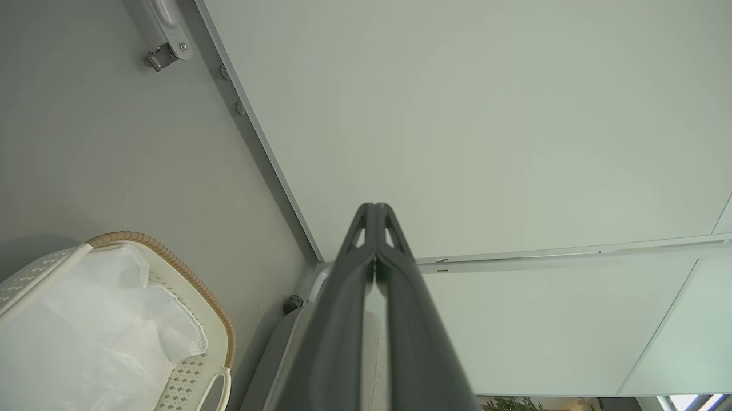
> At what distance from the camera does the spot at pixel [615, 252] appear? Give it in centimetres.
~78.3 cm
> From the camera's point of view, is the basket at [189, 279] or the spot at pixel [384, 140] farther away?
The spot at pixel [384, 140]
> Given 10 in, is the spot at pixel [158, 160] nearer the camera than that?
No
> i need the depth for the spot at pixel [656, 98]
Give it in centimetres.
~52.9 cm
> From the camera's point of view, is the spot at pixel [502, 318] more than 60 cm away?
Yes
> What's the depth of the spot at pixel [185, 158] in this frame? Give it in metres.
~0.578 m
